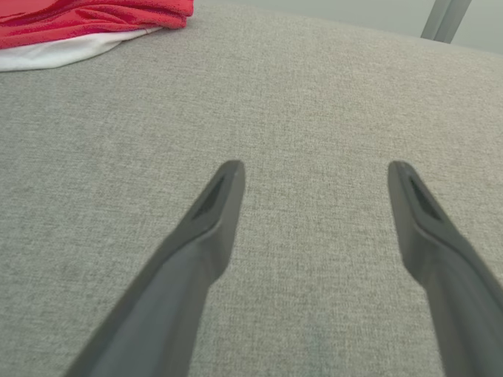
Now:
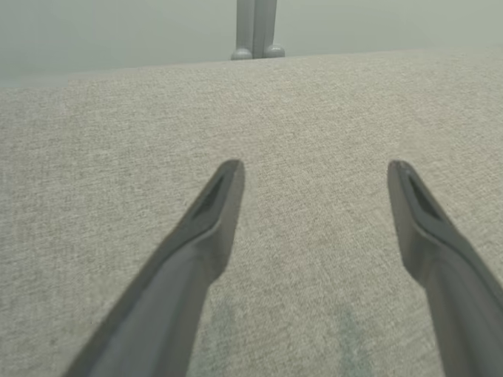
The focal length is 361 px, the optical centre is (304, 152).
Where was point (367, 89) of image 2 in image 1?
out of view
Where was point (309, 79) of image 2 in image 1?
[501, 65]
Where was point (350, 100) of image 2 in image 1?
out of view
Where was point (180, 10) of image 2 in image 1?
out of view
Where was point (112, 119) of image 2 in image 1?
[377, 49]
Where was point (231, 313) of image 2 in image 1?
[453, 151]
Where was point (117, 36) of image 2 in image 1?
[336, 8]
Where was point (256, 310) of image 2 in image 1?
[467, 155]
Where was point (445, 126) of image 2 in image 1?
out of view
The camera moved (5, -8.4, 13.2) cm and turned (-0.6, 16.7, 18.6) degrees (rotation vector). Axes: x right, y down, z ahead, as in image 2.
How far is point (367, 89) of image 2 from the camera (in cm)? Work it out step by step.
Match in image 1: out of view, so can't triangulate
Estimated depth ≈ 29.5 cm
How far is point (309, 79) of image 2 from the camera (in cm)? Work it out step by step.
Match in image 1: (501, 65)
Lens distortion: small
Without the rotation = (501, 65) rotated by (0.6, -16.7, -18.6) degrees = (348, 32)
Parallax in y = 32 − 79 = -47 px
Pixels from centre = 32 − 152 = -120 px
Depth = (focal length × move down − pixels from centre × move ahead) ÷ parallax = (361 × (-8.4) − (-120) × 13.2) ÷ (-47) = (-3032.4 − (-1584)) ÷ (-47) = -1448.4 ÷ (-47) = 30.8 cm
